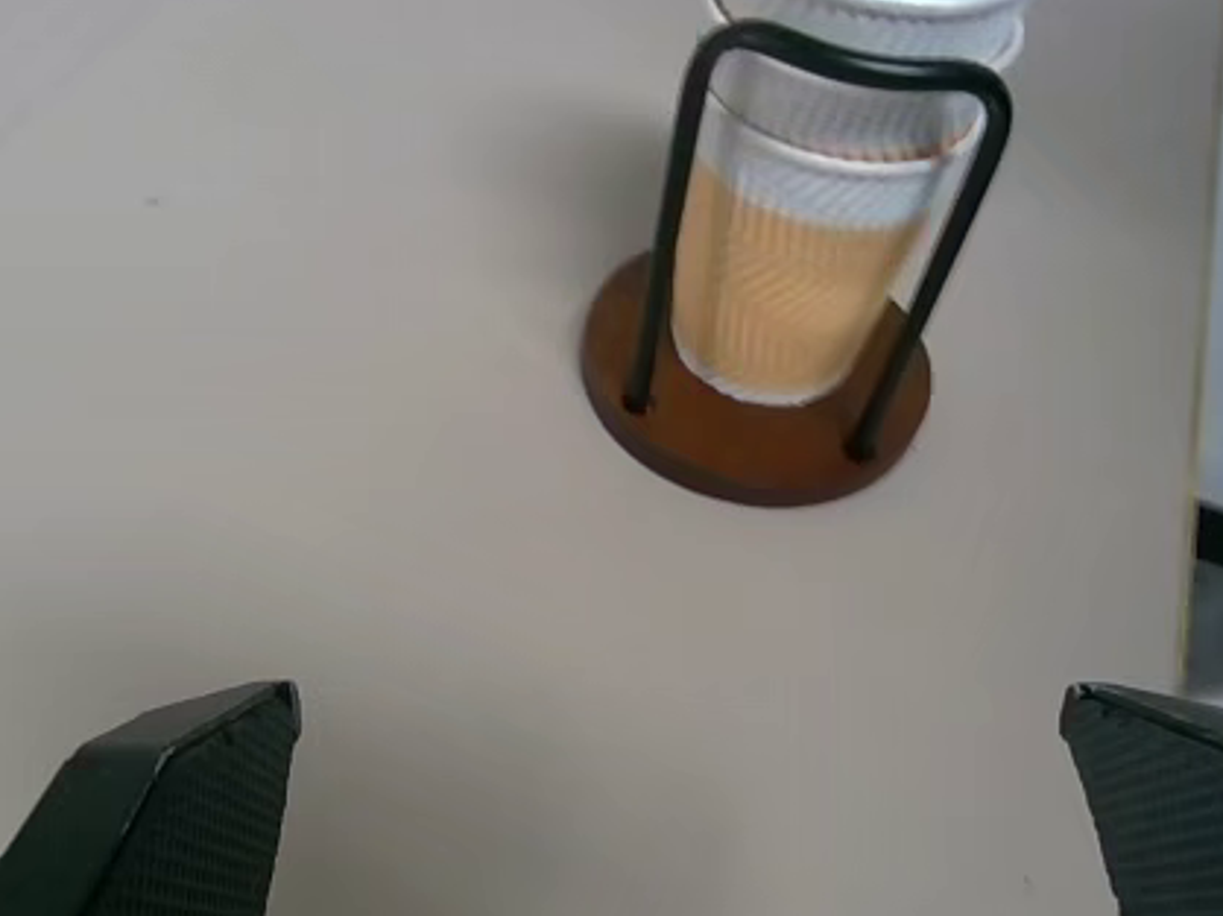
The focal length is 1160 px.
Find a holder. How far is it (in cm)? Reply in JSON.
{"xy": [768, 455], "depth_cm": 29.7}
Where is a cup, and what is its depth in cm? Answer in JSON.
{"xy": [800, 241], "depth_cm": 26.6}
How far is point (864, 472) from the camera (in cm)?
30.5
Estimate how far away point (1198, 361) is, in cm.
34.5
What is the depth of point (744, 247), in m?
0.272
